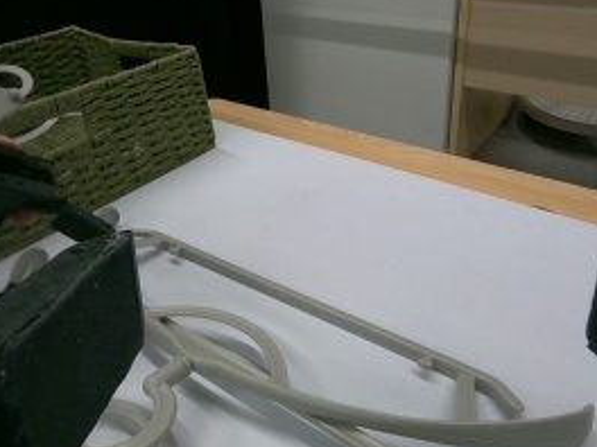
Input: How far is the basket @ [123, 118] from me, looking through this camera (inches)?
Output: 19.5 inches
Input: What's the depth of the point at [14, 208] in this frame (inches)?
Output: 11.9 inches
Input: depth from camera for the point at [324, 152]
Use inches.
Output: 22.0 inches
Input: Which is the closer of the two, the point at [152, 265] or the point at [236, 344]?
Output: The point at [236, 344]
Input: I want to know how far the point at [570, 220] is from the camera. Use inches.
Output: 16.2 inches
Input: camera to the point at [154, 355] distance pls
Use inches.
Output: 13.0 inches
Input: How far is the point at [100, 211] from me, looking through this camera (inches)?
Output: 19.3 inches
